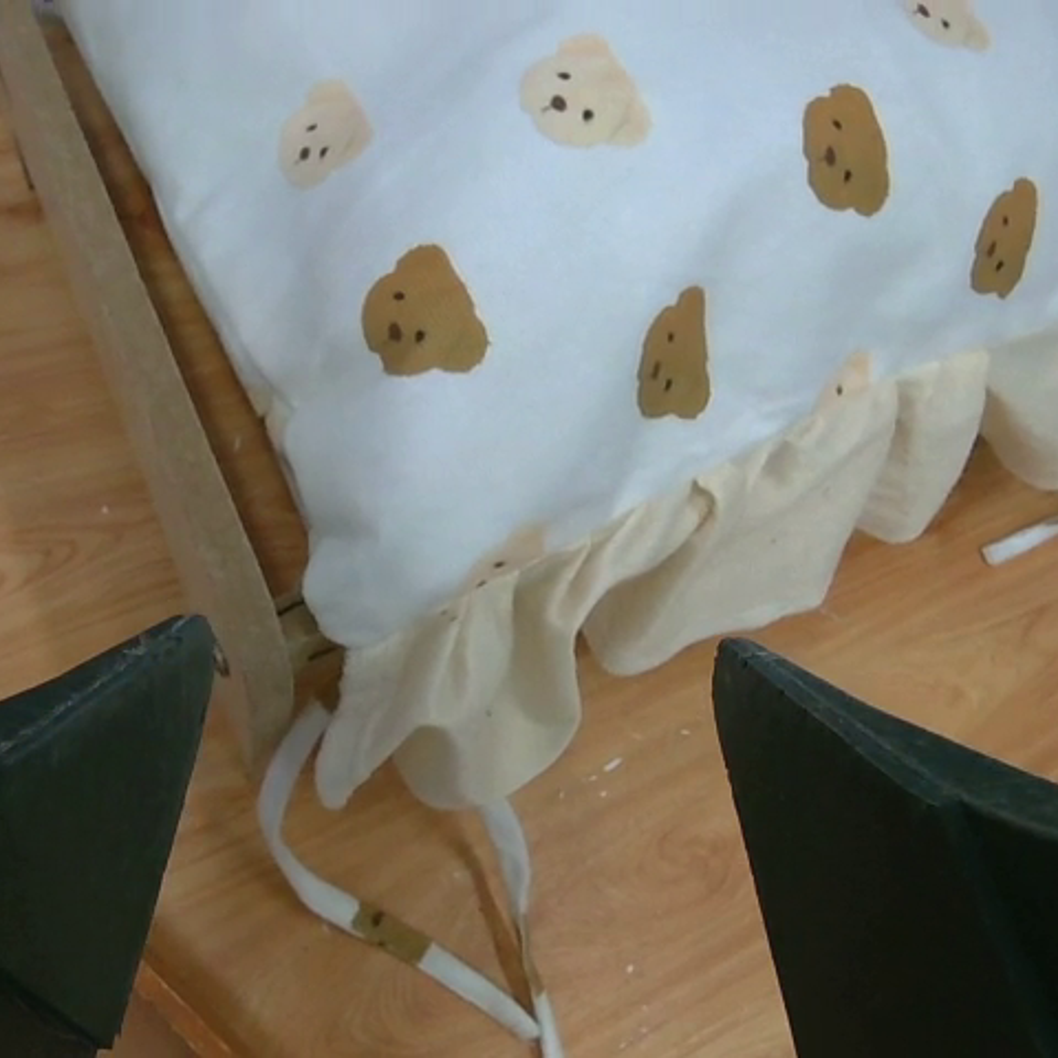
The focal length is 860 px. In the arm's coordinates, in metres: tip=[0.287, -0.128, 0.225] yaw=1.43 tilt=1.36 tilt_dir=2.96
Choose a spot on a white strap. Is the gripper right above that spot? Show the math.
White strap: pixel (353, 915)
Where the gripper would land: (361, 832)
Offset right in the image ≈ -0.001 m
Offset up in the image ≈ -0.030 m
Image right, in the arm's axes = (cos(yaw), sin(yaw)) = (cos(1.43), sin(1.43)) = (0.140, 0.990)
Image up, in the arm's axes = (-sin(yaw), cos(yaw)) = (-0.990, 0.140)
Move = offset right × image right + offset up × image up = -0.001 × (0.140, 0.990) + (-0.030) × (-0.990, 0.140) = (0.030, -0.005) m
Goal = tip + move = (0.287, -0.128) + (0.030, -0.005) = (0.317, -0.133) m
Length of the move = √(0.030² + (-0.005)²) = 0.030 m
Lined up (within 0.02 m)? 0.030 ≥ 0.02, so no
